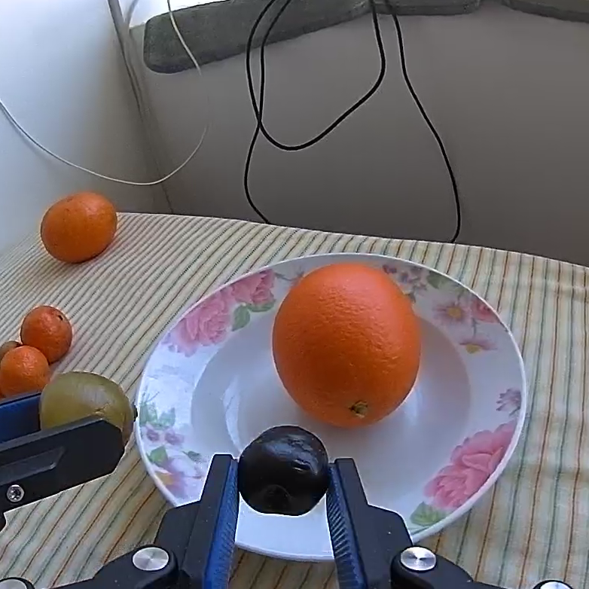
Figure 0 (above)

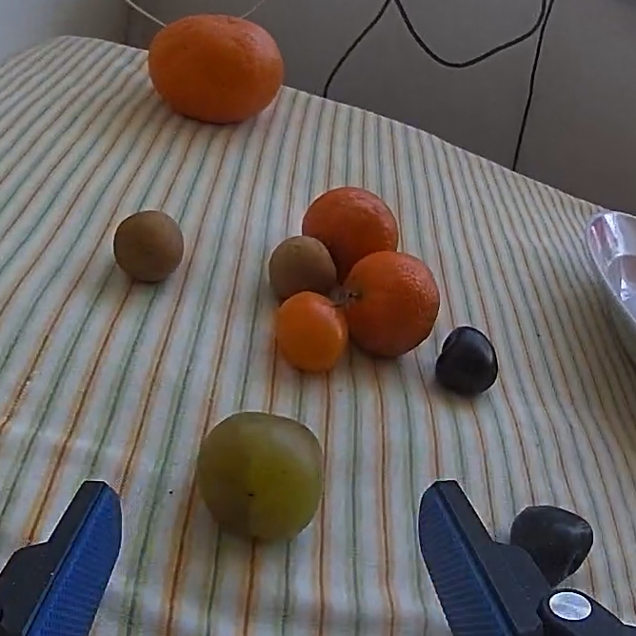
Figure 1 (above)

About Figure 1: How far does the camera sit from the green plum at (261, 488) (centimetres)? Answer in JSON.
{"value_cm": 13}
